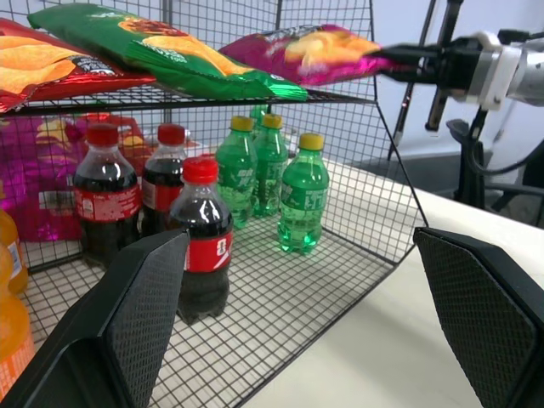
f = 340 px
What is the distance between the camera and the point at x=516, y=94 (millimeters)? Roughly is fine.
It's about 319 mm away.
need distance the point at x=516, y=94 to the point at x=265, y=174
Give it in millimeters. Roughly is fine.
Close to 309 mm.
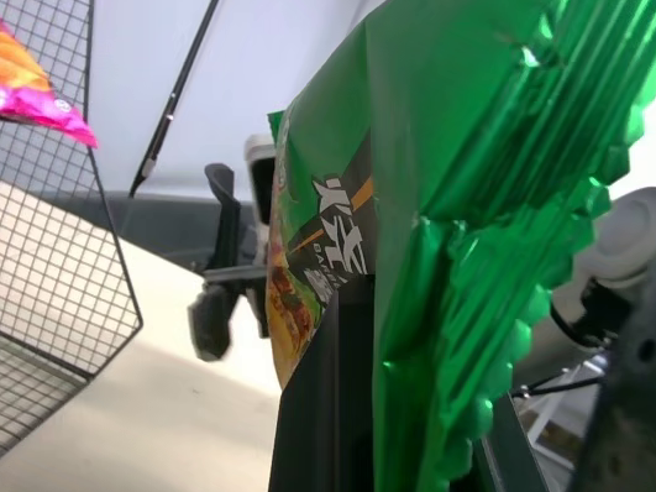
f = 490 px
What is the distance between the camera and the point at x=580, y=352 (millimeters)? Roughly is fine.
It's about 306 mm away.
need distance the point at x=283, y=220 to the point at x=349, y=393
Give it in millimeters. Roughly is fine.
Close to 78 mm.
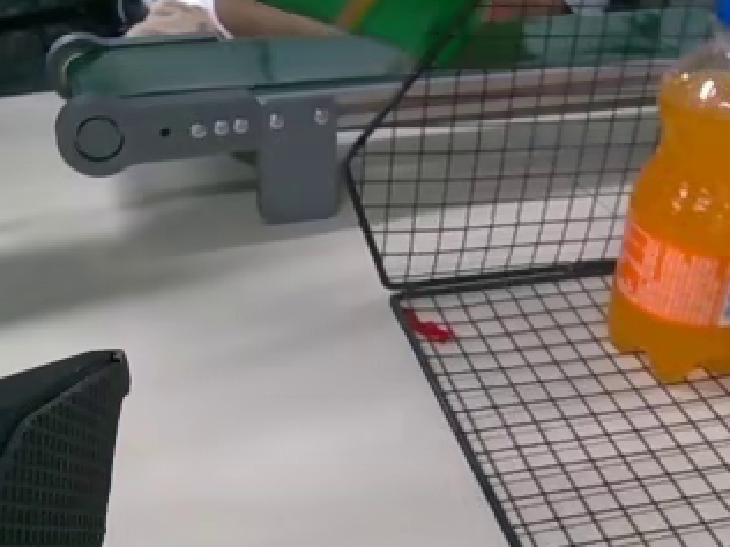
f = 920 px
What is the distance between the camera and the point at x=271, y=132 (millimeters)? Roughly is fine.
It's about 463 mm away.
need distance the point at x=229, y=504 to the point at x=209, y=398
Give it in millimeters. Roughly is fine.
Close to 61 mm.
